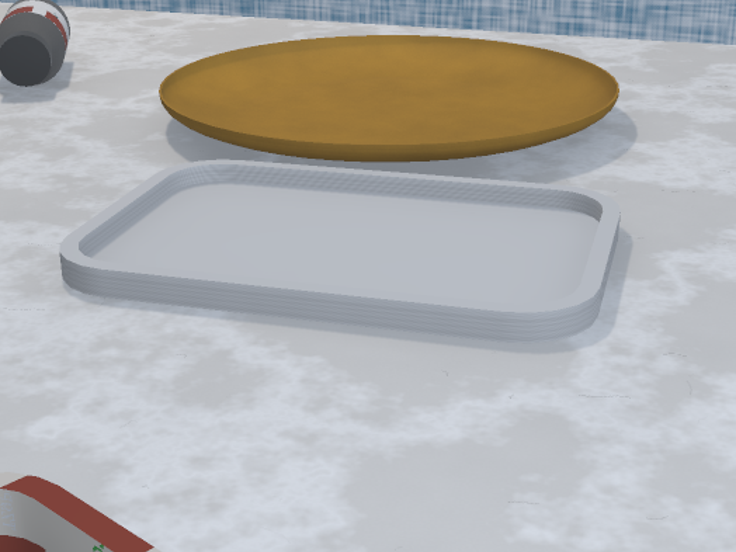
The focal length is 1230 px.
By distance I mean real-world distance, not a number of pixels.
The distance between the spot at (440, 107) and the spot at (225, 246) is 0.233 metres.
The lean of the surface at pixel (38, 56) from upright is 0°.
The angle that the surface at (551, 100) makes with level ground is 12°.
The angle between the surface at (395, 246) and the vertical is 90°.
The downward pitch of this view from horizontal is 22°.
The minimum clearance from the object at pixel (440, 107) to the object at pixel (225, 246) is 0.007 metres.
